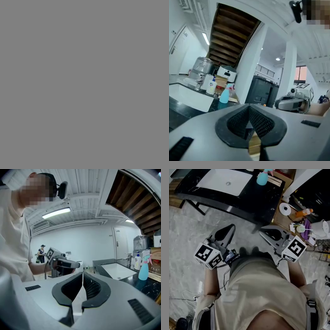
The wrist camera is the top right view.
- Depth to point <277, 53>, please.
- 5.63 m
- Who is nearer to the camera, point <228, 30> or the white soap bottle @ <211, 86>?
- the white soap bottle @ <211, 86>
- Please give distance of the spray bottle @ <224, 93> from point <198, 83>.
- 0.33 m
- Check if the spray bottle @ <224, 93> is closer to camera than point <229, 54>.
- yes
